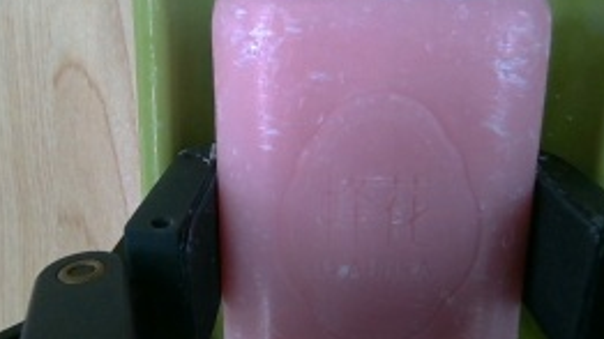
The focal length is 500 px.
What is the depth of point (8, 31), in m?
0.13
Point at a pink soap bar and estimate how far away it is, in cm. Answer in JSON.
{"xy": [383, 65], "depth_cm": 6.9}
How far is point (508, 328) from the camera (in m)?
0.08
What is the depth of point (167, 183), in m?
0.08
